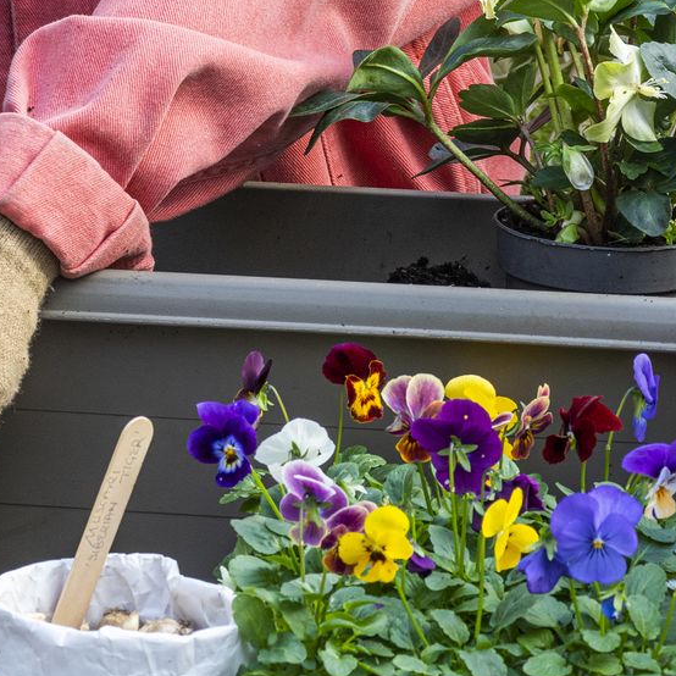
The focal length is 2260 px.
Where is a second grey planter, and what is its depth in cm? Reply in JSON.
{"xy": [602, 265], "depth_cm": 119.4}
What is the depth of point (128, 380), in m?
1.087
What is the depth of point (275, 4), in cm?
120.0
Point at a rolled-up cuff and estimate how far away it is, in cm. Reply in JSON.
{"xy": [49, 193], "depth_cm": 107.0}
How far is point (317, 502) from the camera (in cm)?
94.2
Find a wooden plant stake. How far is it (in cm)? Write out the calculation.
Pixel: (104, 522)
Edges: (62, 626), (144, 416)
Size in pixels = √((144 − 62)² + (626 − 416)²) = 225 px
Actual size ≈ 9.7 cm
Distance from the camera = focal length × actual size ÷ size in pixels = 2260 × 9.7 ÷ 225 = 97.4 cm
